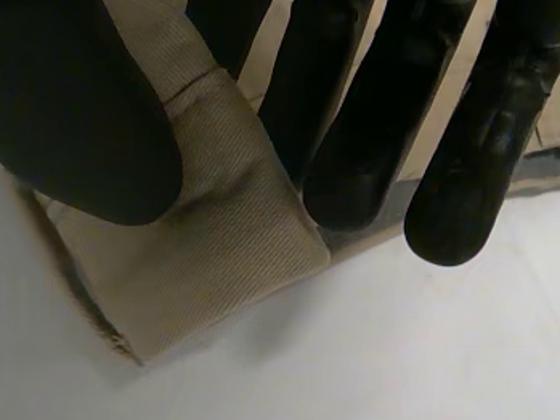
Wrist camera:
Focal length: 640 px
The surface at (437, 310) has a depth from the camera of 21.0 centimeters.
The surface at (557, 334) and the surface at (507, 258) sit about 3.4 centimeters from each other.
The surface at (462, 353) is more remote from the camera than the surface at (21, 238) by 6.2 centimeters.
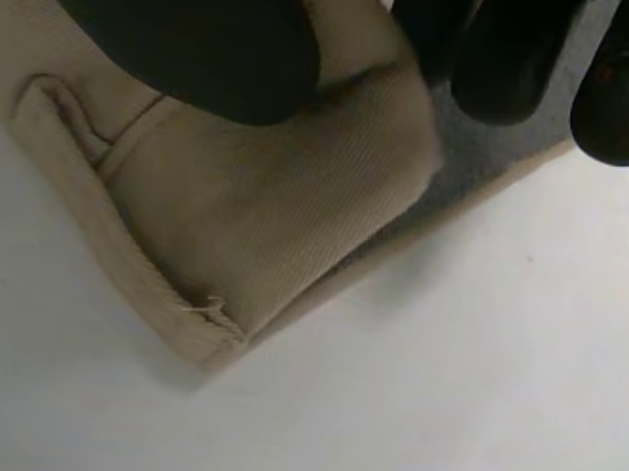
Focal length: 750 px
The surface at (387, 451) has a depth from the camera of 15.9 centimeters.
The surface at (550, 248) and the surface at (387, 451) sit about 7.5 centimeters from each other.
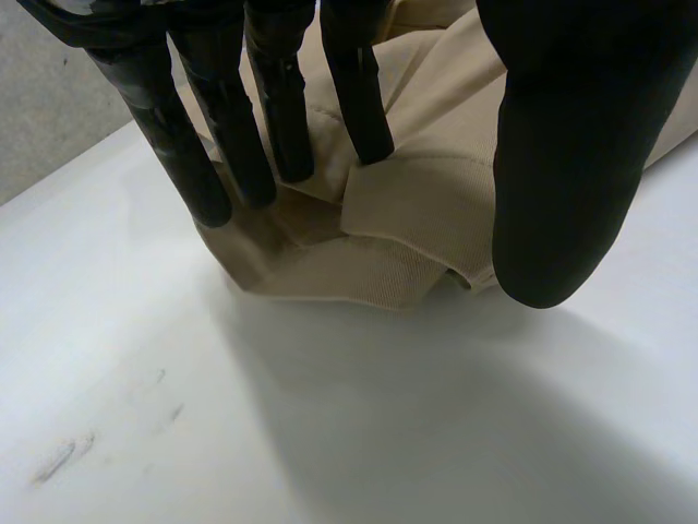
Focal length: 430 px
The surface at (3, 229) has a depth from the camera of 44.3 centimeters.
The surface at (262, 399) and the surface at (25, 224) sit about 42.5 centimeters from each other.
